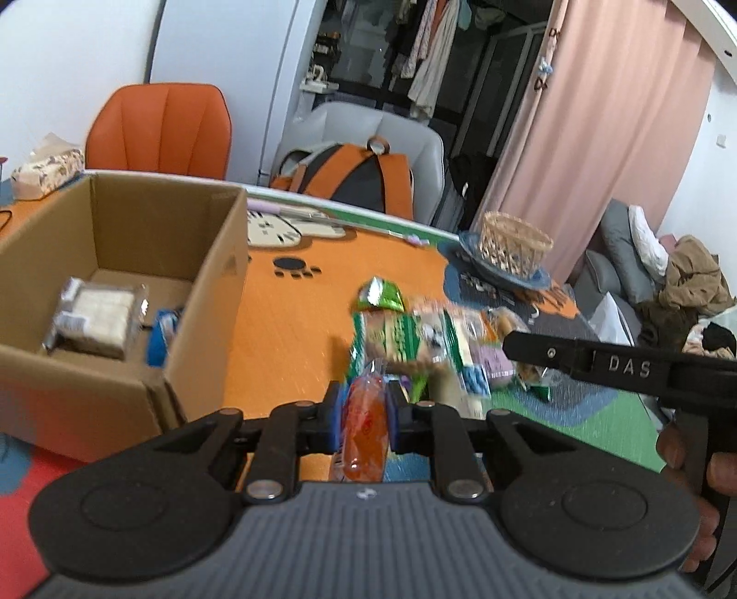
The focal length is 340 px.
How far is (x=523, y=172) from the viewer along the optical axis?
1.485 m

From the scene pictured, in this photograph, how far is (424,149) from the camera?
0.847m

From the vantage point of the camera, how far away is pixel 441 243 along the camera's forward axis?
546 millimetres

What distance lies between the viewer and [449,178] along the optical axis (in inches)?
69.59

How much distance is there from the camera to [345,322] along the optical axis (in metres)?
0.315

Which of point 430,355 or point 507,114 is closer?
point 430,355

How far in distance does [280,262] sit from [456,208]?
1.629 m

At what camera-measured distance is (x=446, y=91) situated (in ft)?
8.804

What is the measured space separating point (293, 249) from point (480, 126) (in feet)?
9.288

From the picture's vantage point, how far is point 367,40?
2.492 metres

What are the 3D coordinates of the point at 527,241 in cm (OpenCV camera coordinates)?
(21.9, -8.9, 42.4)

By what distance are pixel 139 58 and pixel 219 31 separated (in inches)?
11.51

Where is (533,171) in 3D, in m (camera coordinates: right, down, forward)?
(0.845, -0.689, 1.489)

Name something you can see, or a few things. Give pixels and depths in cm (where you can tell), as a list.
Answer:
- blue packet (161,333): 20.3 cm
- backpack (349,177): 78.6 cm
- orange-red snack packet (364,425)
- pale wrapped cake (94,316): 18.7 cm
- open cardboard box (202,295): 14.4 cm

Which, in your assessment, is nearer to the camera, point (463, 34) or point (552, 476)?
point (552, 476)

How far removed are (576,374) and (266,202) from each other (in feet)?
1.565

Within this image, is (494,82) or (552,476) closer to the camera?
(552,476)

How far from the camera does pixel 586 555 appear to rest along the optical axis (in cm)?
3.5
